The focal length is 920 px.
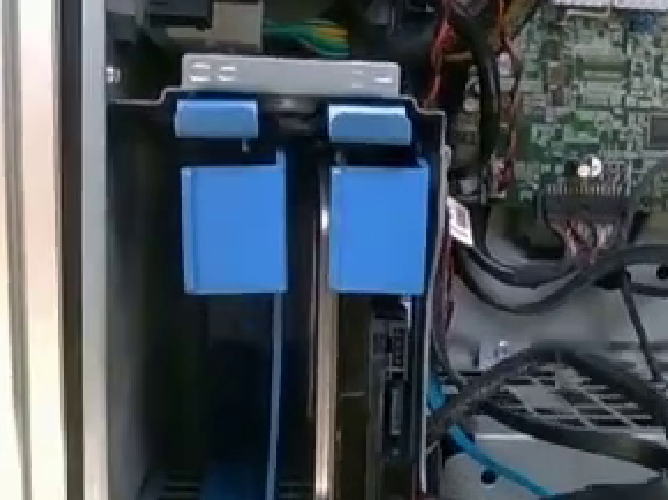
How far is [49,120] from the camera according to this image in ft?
1.09

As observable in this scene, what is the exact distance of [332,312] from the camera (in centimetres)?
19.8

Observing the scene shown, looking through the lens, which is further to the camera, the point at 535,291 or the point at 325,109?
the point at 535,291

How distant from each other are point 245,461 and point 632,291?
166mm

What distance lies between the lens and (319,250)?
0.655 ft

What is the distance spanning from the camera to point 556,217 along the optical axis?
13.08 inches

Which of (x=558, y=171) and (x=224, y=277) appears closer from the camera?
(x=224, y=277)

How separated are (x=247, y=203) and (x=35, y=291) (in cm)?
17.5

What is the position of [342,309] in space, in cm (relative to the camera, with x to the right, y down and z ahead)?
(0.2, 1.3, 19.8)

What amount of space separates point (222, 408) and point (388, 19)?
14.5cm

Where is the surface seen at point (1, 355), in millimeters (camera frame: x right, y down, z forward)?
(-123, 39, 336)

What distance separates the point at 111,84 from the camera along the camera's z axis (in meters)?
0.18

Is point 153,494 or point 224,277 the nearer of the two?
point 224,277

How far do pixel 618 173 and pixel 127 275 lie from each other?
0.669 ft

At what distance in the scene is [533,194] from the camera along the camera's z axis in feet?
1.09

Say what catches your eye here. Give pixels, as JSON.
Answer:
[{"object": "blue disk wire", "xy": [526, 478]}]

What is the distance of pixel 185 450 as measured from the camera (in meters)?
0.30

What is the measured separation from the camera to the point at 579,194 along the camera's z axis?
0.33 metres
